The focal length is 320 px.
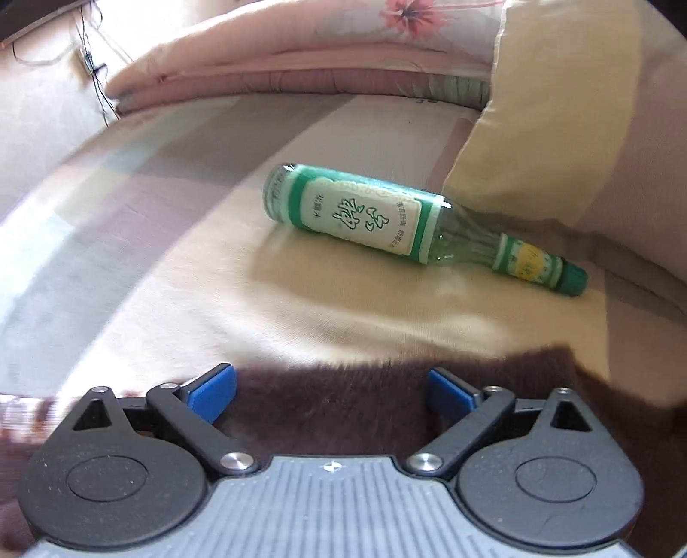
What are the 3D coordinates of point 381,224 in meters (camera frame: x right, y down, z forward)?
(0.030, -0.042, 0.198)

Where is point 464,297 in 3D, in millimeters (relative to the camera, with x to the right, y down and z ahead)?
(79, 4, 181)

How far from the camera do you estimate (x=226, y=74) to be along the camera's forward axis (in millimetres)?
497

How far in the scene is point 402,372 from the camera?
15.1 cm

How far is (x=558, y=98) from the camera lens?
0.140 m

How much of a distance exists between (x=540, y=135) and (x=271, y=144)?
0.288 metres

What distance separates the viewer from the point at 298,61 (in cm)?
42.2

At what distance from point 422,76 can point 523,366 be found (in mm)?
412

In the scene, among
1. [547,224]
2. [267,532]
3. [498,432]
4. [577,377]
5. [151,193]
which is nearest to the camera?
[267,532]

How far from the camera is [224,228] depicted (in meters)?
0.259

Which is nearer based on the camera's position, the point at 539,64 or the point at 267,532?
the point at 267,532

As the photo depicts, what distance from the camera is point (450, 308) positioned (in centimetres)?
17.7

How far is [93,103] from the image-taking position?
1.039 m

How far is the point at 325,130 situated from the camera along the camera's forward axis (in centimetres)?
34.2

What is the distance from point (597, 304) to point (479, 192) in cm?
11.8

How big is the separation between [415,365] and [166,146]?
1.595 feet

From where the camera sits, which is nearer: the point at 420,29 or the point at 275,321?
the point at 275,321

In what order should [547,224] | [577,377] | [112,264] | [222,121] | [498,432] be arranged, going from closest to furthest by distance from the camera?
[498,432]
[577,377]
[547,224]
[112,264]
[222,121]

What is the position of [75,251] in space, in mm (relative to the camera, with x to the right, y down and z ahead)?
(-319, -48, 296)

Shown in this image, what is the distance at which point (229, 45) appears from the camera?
1.434 ft

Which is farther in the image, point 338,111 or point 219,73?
point 219,73

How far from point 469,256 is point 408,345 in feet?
0.250

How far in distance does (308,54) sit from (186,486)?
0.547 m
